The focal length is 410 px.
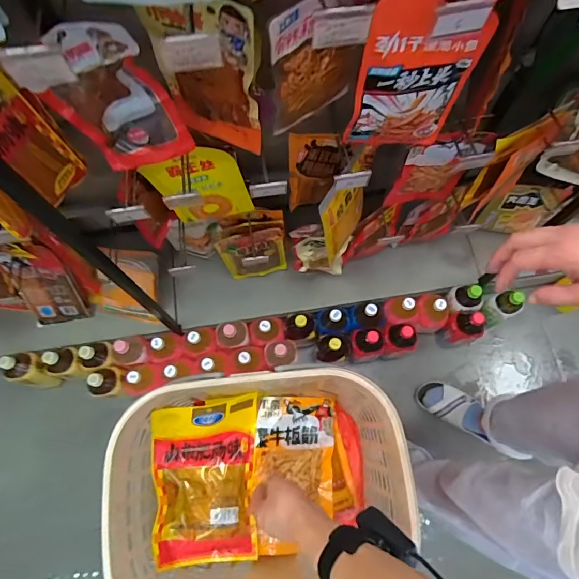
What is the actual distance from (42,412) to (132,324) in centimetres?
48.2

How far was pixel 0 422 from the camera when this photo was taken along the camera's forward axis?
1303mm

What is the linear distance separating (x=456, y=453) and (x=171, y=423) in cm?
86.4

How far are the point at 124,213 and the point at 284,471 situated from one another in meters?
0.496

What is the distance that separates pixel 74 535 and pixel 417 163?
1398mm

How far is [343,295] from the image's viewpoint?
4.109ft

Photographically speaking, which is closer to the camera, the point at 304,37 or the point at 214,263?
the point at 304,37

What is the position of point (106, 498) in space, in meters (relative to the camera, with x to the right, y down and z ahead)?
(-0.233, 0.266, 0.526)

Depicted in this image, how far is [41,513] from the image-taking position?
1.240m

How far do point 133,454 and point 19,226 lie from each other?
394mm

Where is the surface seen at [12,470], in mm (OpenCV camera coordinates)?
(-852, 555, 1267)

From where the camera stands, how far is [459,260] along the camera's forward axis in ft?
3.982

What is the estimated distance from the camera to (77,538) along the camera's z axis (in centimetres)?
123.9

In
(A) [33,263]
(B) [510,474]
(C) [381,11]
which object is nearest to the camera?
(C) [381,11]

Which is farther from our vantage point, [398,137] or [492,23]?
[398,137]

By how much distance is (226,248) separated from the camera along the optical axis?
103.2 centimetres

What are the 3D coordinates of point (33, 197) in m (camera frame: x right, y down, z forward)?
(-0.326, -0.117, 0.527)

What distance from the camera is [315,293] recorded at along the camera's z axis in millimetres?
1246

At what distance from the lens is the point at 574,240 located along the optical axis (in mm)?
376

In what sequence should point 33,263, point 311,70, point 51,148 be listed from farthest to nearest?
point 33,263
point 51,148
point 311,70

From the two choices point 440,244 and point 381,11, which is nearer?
point 381,11

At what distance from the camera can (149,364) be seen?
3.671 ft

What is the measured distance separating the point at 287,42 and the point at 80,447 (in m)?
1.393
